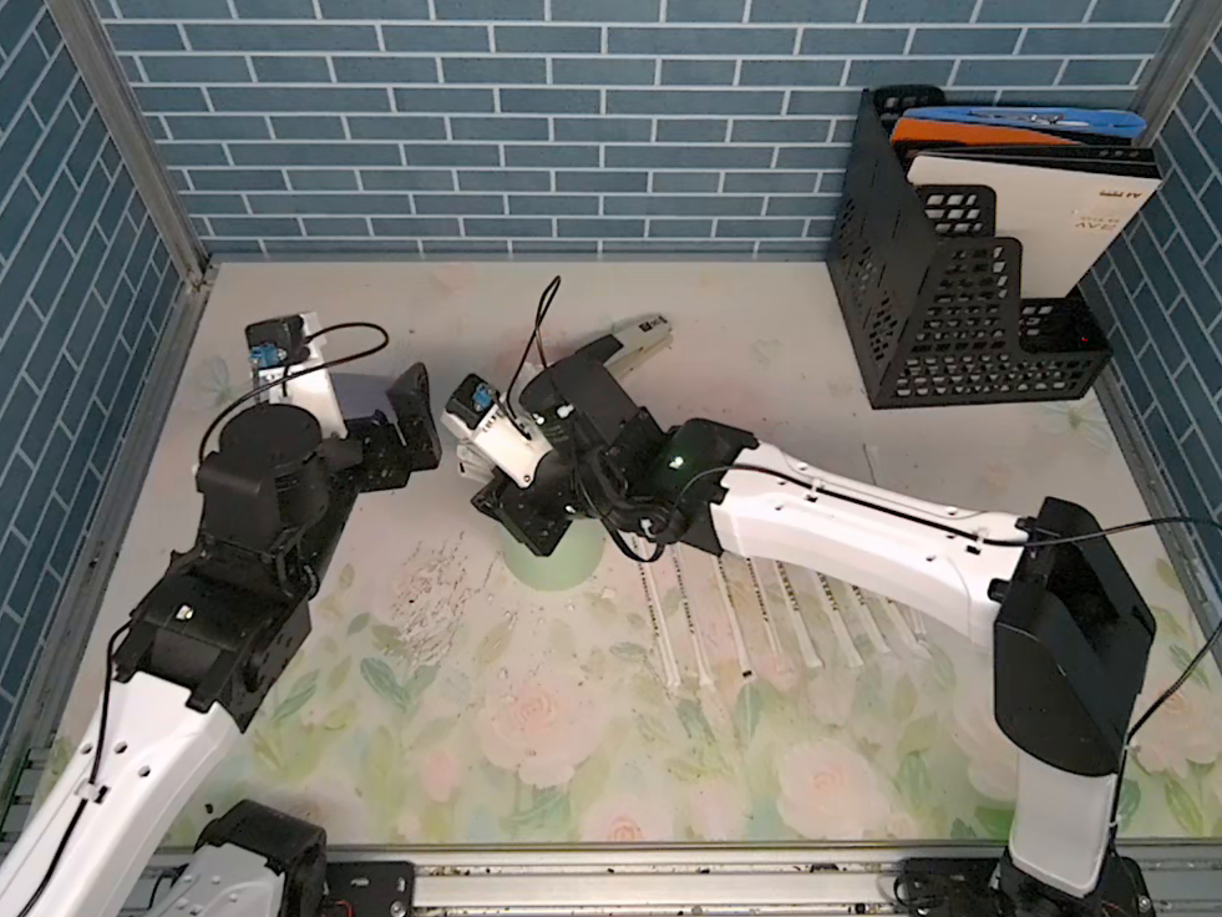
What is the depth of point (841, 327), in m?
1.169
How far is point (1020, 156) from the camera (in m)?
0.931
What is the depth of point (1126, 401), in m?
1.154
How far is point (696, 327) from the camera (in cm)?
116.6
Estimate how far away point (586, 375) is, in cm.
63.2
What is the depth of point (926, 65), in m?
1.052
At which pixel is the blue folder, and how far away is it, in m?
(1070, 122), 0.965 m
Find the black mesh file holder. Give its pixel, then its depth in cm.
(932, 307), 94.1 cm
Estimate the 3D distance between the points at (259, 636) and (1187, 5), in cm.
108.6
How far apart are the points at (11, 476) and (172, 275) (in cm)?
42.7
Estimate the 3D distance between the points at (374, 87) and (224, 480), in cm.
67.6
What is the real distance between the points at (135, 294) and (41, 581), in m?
0.363
